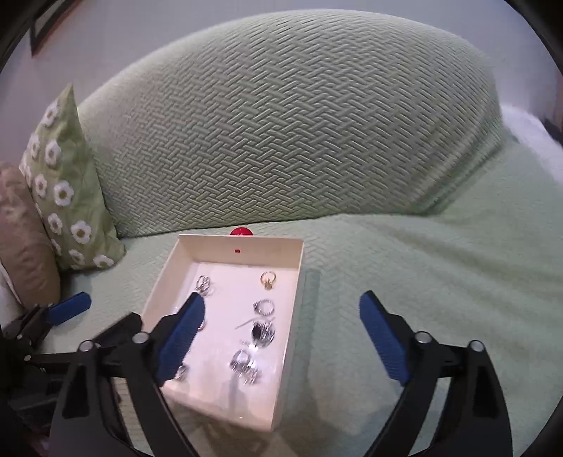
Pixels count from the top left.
1. farther from camera: point (340, 323) or point (225, 191)?
Point (225, 191)
2. Between point (404, 328) and point (419, 281), how far is it? Roughly is fine.
Approx. 18 cm
3. In this photo, does point (412, 310) lie less than 40 cm from the point the shot was taken from?
Yes
4. how much behind point (404, 328) is point (240, 413)
Roughly is fine.
Approx. 9 cm
5. Between point (194, 289) and point (419, 281), which is nearer the lens?
Point (419, 281)
6. Quick check: how far is point (225, 191) from point (340, 323)? Roughly is fine.
Approx. 25 cm
